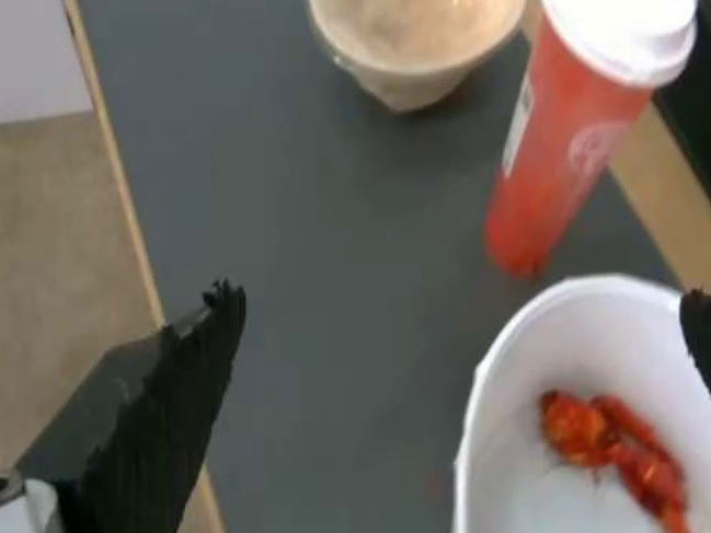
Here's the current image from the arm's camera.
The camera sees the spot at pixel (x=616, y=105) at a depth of 286 mm.
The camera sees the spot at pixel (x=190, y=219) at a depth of 411 mm.
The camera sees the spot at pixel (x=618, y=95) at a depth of 281 mm.
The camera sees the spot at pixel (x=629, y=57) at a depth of 265 mm.
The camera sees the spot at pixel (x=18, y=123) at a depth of 1306 mm.
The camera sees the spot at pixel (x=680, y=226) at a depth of 466 mm.
